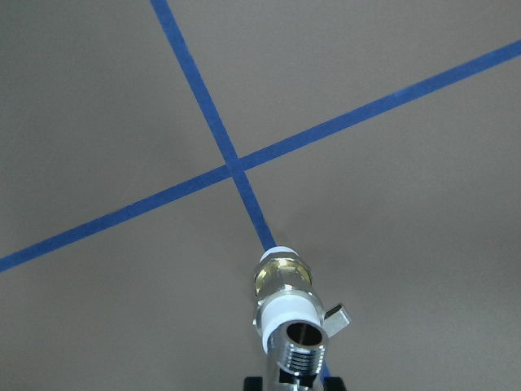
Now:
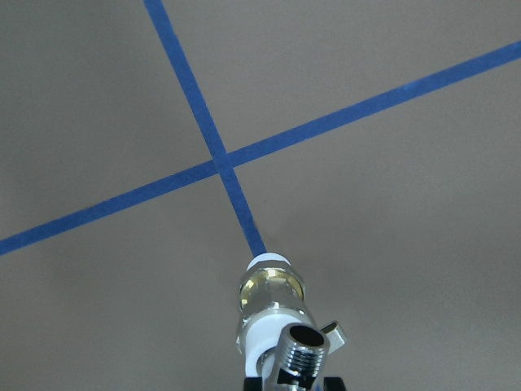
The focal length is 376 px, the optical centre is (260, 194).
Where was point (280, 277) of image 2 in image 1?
[290, 266]
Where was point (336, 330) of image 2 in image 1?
[341, 311]
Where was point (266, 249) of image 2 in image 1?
[276, 243]
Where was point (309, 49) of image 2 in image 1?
[309, 63]
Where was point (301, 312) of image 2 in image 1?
[310, 293]
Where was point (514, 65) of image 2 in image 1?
[492, 72]
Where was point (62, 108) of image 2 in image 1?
[89, 123]
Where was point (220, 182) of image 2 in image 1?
[233, 184]
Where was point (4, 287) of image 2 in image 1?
[38, 287]
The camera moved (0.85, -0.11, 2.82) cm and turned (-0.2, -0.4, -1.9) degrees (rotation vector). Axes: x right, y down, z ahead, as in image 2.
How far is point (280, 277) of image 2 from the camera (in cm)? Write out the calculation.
Same point in image 1: (290, 266)
Lens distortion: small
Without the rotation = (290, 266) rotated by (0.2, 0.4, 1.9) degrees = (290, 266)
Shift in y = 266 - 277 = -11 px
Pixels from centre = 266 - 194 = 72 px
Depth = (focal length * move down - pixels from centre * move ahead) / shift = (376 * (-0.11) - 72 * 2.82) / (-11) = (-41.36 - 203.04) / (-11) = -244.4 / (-11) = 22.2 cm
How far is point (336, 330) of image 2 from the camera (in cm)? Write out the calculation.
Same point in image 1: (341, 311)
Lens distortion: small
Without the rotation = (341, 311) rotated by (0.2, 0.4, 1.9) degrees = (340, 312)
Shift in y = 312 - 330 = -18 px
Pixels from centre = 312 - 194 = 118 px
Depth = (focal length * move down - pixels from centre * move ahead) / shift = (376 * (-0.11) - 118 * 2.82) / (-18) = (-41.36 - 332.76) / (-18) = -374.12 / (-18) = 20.8 cm
